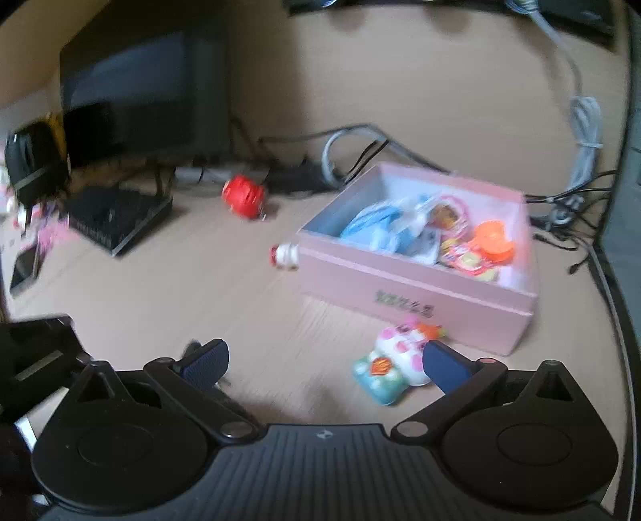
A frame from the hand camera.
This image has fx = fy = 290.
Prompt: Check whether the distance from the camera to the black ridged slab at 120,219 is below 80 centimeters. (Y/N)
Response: Y

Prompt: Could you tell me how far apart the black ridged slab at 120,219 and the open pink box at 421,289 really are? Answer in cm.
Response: 42.4 centimeters

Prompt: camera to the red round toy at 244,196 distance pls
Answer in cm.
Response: 37.7 centimeters

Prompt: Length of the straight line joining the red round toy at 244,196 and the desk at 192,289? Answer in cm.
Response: 14.8 centimeters

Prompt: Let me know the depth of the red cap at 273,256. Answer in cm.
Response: 29.7 centimeters

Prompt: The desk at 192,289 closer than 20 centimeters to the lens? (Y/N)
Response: N

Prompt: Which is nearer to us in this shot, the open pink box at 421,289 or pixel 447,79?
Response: The open pink box at 421,289

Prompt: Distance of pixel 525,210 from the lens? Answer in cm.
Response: 25.2 centimeters

